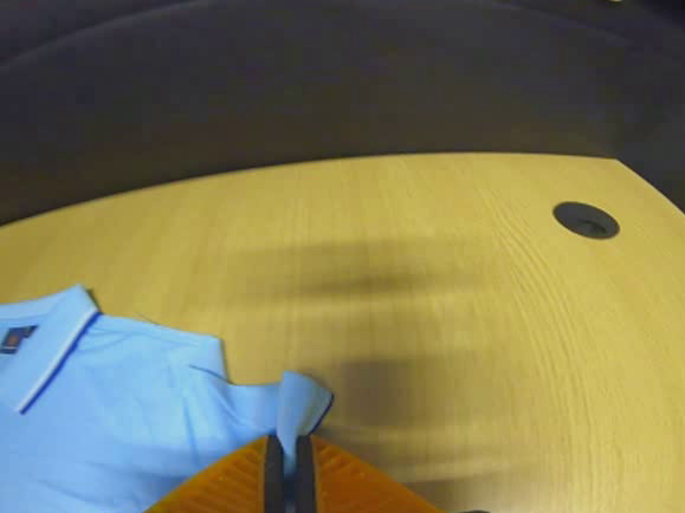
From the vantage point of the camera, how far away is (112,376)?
198 mm

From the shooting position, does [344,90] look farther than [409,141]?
No

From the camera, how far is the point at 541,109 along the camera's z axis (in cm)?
33.7

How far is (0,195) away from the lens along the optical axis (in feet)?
1.14

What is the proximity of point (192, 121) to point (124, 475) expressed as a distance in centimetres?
34.0

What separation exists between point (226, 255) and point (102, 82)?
0.22 m

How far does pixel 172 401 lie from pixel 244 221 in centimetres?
19.1

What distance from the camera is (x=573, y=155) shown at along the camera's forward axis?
39.9 centimetres

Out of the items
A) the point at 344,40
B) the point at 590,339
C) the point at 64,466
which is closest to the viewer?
the point at 64,466

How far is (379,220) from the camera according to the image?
12.24 inches

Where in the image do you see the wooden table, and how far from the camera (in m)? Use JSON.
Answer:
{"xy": [532, 367], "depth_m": 0.196}

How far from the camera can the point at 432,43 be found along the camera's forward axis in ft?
0.90

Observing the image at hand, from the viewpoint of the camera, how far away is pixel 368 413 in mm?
182

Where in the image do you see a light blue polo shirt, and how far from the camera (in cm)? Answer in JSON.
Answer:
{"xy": [47, 426], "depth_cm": 16.5}

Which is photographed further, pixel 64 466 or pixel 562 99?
pixel 562 99

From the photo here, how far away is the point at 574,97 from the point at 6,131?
60.5 cm

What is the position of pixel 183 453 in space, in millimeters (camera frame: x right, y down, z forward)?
(-80, 116, 158)

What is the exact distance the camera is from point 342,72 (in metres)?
0.30

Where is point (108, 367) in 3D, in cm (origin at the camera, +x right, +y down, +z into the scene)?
(-15.3, 8.1, 20.3)
